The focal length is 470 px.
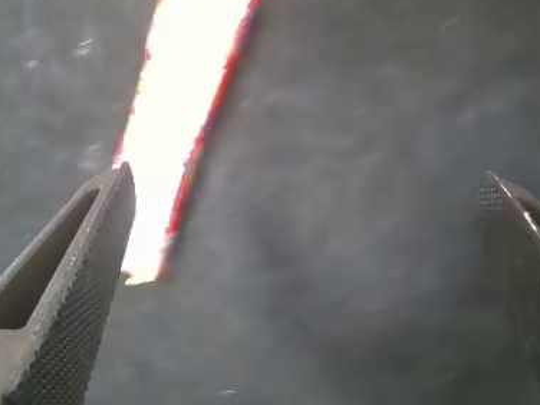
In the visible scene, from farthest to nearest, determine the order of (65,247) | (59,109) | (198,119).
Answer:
(59,109) > (198,119) > (65,247)

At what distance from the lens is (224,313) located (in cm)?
21.9

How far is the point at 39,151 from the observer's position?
0.665ft

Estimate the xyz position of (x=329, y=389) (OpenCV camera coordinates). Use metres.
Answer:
(0.029, 0.092, 0.227)

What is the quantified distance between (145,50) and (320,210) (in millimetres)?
97

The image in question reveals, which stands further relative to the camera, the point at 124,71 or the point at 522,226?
the point at 124,71

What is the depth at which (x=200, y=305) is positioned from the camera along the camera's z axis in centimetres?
21.9

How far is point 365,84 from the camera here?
18.3cm

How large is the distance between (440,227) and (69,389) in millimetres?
158

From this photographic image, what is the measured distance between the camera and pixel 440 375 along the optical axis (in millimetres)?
218

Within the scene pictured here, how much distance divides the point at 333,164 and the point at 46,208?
0.130 meters

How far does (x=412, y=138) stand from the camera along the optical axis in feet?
0.616

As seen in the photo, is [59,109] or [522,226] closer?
[522,226]

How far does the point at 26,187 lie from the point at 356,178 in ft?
0.478

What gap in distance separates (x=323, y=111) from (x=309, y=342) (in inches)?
4.24

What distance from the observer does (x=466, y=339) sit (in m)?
0.211

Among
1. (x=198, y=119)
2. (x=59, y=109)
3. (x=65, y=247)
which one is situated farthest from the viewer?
(x=59, y=109)

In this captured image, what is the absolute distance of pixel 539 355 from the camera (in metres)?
0.097

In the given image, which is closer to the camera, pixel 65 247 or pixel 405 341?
pixel 65 247

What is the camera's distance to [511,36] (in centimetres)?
17.3

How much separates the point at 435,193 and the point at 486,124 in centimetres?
3.3

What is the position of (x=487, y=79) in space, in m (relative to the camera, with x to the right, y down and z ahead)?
(0.083, -0.047, 0.178)

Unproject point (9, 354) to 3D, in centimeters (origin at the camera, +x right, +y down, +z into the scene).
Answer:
(-4.2, 2.4, 7.5)
